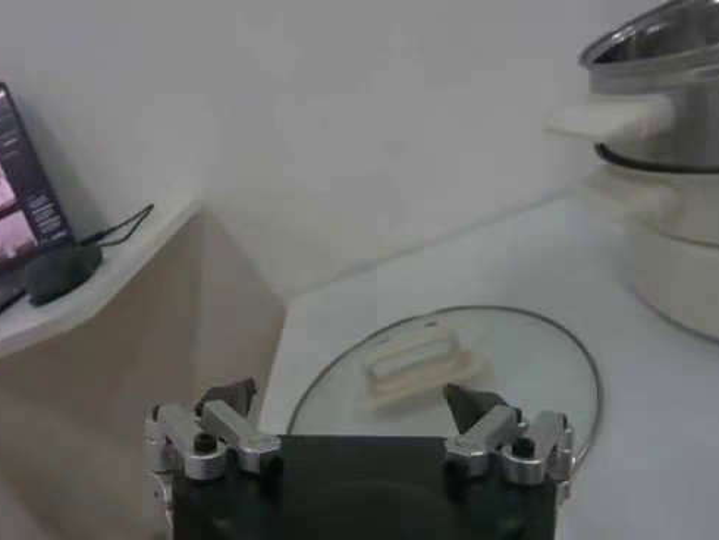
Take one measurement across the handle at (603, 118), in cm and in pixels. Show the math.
Physical size ≈ 7.9 cm
Endpoints: (553, 118), (674, 118)
Apparent size = 674 - 553 = 121 px
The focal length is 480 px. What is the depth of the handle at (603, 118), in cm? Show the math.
Depth = focal length · physical size / apparent size = 480 · 7.9 / 121 = 31.3 cm
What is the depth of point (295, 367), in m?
0.573
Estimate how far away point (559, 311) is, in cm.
47.2
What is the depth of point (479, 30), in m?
0.606
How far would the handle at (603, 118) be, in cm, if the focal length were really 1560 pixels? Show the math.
Depth = focal length · physical size / apparent size = 1560 · 7.9 / 121 = 101.9 cm
